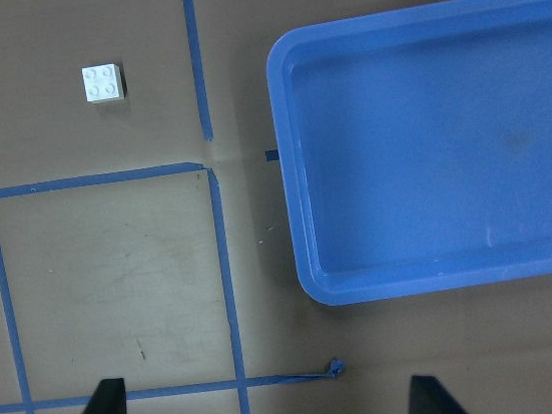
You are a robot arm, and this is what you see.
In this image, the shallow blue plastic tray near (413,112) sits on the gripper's right.
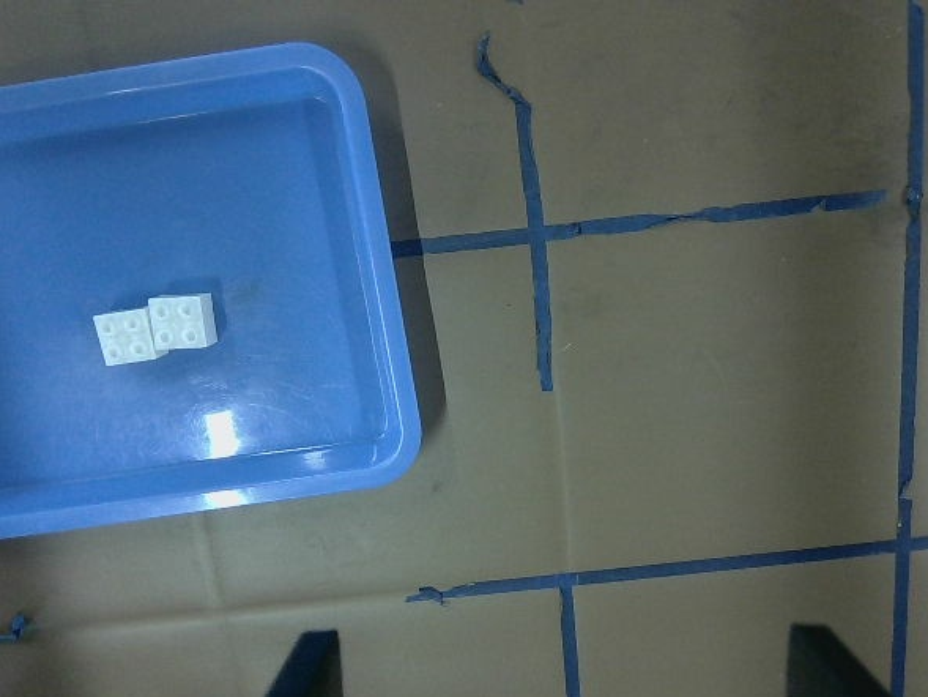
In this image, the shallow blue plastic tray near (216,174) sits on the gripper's left.
